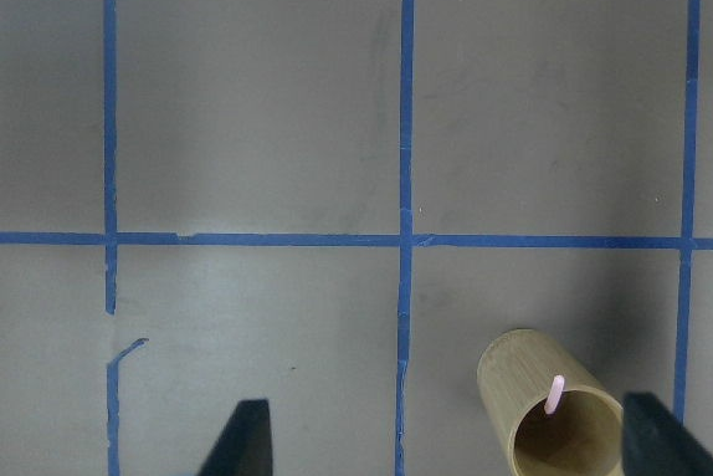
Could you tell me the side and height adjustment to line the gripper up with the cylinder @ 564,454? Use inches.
4.3 in right, 6.3 in down.
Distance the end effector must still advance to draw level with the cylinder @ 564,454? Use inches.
10.0 in.
